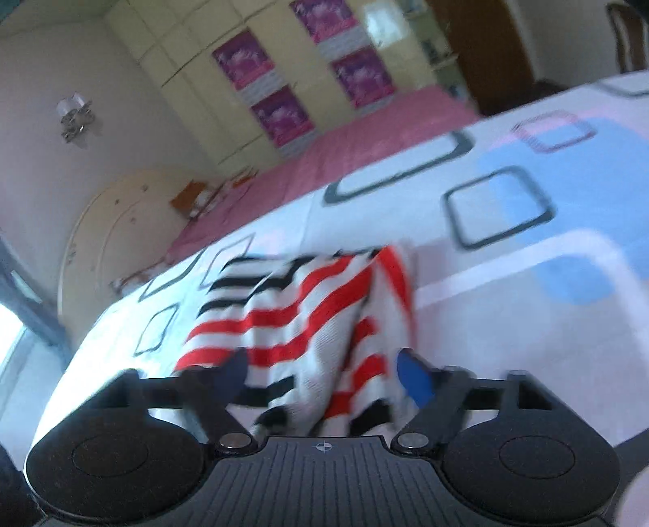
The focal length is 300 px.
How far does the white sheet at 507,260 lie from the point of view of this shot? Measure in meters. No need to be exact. 0.23 meters.
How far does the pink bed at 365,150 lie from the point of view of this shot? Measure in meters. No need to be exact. 1.22 meters.
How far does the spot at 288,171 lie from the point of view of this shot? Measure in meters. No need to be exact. 1.75 meters.
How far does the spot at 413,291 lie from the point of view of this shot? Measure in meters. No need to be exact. 0.26 meters.
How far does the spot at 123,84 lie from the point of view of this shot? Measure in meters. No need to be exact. 1.64 meters.
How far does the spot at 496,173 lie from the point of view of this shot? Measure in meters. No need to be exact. 0.31 meters.
